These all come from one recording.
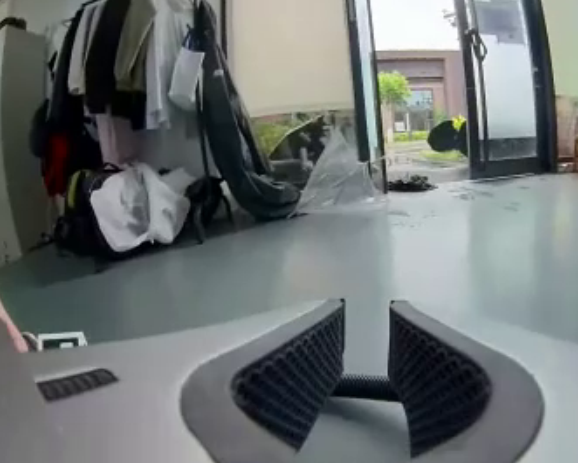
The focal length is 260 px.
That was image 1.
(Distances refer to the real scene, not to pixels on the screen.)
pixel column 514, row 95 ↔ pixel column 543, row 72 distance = 0.38 m
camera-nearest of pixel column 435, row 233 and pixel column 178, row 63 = pixel column 435, row 233
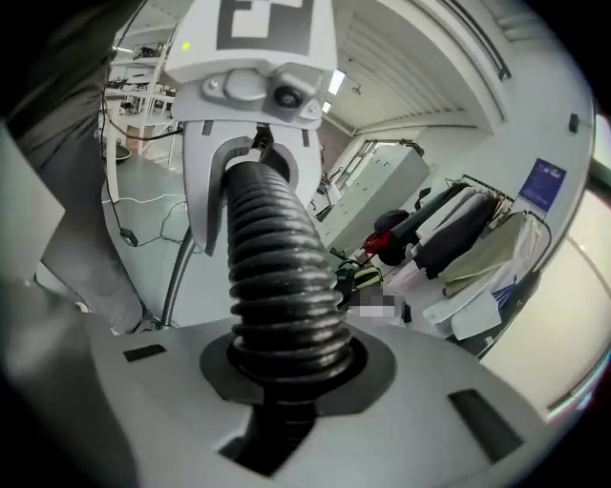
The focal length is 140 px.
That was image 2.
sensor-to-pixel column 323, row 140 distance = 5.61 m
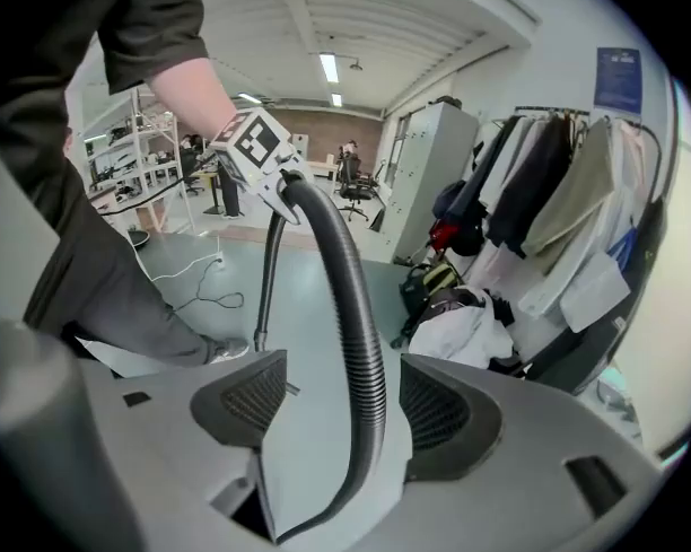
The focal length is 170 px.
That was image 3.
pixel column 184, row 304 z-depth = 0.85 m
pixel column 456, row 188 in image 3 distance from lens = 1.06 m
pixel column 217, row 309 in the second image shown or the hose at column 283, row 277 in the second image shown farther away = pixel column 217, row 309 in the second image shown
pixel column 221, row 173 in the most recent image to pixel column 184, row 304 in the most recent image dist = 1.99 m
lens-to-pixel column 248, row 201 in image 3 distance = 3.22 m
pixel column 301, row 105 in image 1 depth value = 1.75 m
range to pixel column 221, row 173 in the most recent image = 1.83 m
